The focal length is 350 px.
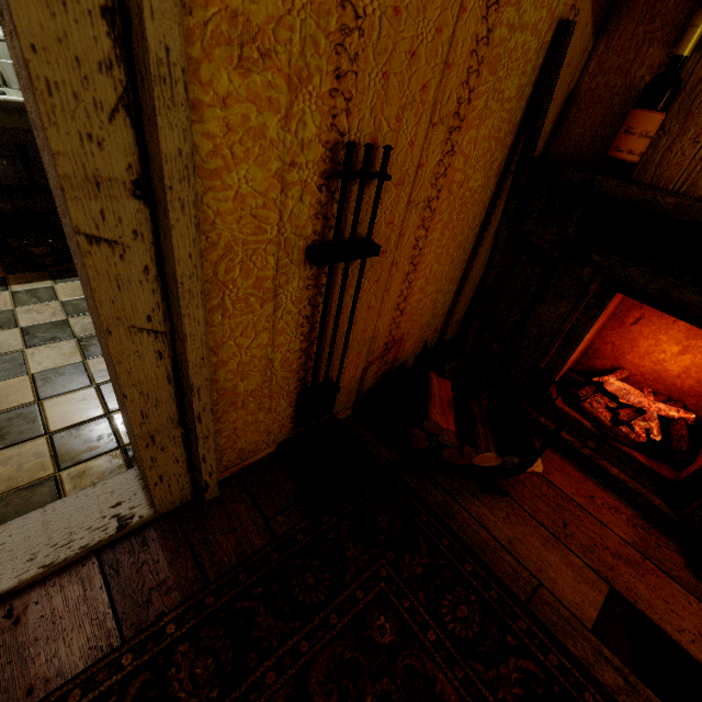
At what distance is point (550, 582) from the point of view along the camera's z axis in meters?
1.32

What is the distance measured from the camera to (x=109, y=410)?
5.12 ft

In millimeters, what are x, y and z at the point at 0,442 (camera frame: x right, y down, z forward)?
(-1357, 355, 1359)

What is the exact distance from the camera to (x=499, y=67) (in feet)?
3.64

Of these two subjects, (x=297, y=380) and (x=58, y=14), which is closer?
(x=58, y=14)

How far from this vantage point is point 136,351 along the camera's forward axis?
2.77 ft

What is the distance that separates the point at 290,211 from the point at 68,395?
1.42 m

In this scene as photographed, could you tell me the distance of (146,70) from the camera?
0.56m

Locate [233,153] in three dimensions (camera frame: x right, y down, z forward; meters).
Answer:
(-0.25, -0.42, 0.74)

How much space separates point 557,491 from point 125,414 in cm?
181

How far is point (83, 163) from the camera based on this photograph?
0.59 meters

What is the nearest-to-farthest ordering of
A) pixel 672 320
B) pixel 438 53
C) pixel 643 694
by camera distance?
pixel 438 53, pixel 643 694, pixel 672 320

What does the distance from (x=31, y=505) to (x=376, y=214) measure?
60.2 inches

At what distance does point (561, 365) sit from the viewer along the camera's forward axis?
1.86 metres

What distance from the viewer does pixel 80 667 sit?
0.92 metres

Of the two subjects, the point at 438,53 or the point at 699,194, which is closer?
the point at 438,53

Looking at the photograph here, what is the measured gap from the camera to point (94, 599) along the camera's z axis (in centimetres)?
104

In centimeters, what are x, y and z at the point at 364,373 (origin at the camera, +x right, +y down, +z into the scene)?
(6, 11, 166)

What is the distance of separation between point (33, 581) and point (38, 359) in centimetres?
111

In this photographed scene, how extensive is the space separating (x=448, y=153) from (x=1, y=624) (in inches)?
75.7

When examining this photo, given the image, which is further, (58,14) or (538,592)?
(538,592)

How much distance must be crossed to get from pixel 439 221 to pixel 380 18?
0.68 metres

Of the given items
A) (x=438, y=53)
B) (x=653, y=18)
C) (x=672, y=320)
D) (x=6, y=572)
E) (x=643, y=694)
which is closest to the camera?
(x=438, y=53)
